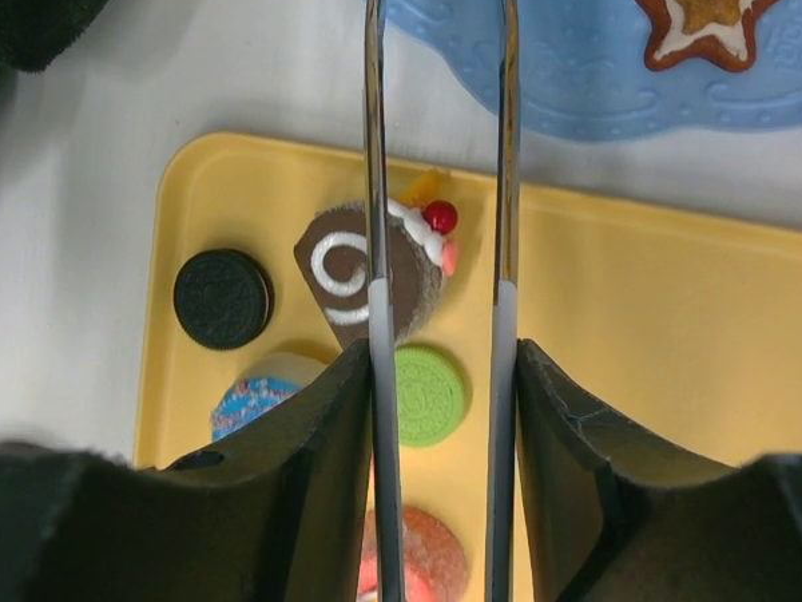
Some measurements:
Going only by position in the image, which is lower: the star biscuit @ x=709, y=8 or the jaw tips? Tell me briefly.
In the image, the jaw tips appear lower than the star biscuit @ x=709, y=8.
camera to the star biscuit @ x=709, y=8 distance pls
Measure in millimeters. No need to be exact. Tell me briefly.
I'd say 197 mm.
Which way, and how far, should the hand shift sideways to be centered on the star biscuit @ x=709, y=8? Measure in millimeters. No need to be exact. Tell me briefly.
90 mm right, roughly.
